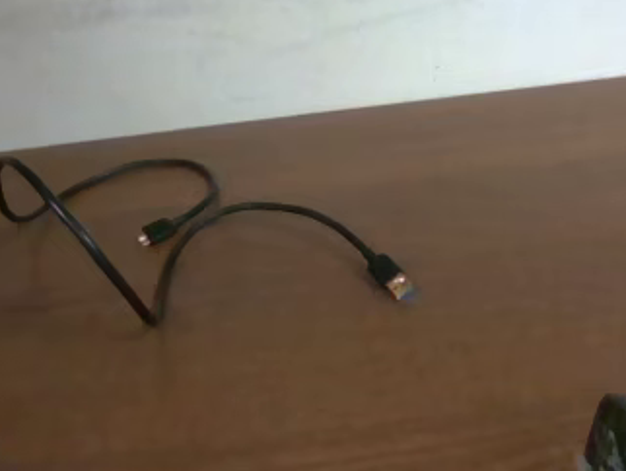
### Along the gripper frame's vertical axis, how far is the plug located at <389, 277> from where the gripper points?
13.7 cm down

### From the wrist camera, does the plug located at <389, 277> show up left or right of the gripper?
Right!

